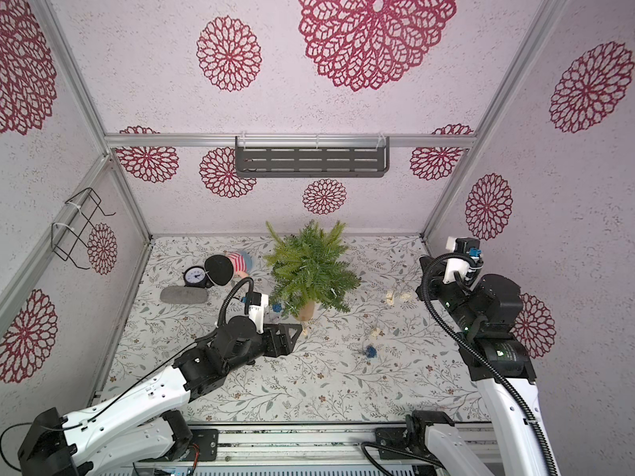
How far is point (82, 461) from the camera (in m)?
0.43
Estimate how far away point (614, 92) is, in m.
0.59
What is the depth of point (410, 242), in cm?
122.8
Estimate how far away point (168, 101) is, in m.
0.87
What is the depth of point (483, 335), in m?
0.50
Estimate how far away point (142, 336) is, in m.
0.95
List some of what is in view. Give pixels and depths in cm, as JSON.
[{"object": "small green christmas tree", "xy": [309, 269], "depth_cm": 74.9}, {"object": "black alarm clock", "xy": [193, 276], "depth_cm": 107.2}, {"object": "grey fabric glasses case", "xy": [176, 294], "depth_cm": 101.8}]
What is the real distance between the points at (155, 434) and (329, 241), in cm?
59.5
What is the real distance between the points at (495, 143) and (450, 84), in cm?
24.1
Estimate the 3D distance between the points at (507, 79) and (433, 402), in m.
0.92
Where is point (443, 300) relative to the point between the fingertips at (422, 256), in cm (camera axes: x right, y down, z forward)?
-0.6, 8.9, -9.3
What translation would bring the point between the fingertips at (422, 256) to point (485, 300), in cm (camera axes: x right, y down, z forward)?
0.6, 7.6, -19.2
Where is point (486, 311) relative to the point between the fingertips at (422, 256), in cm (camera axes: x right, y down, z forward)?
1.1, 9.7, -18.6
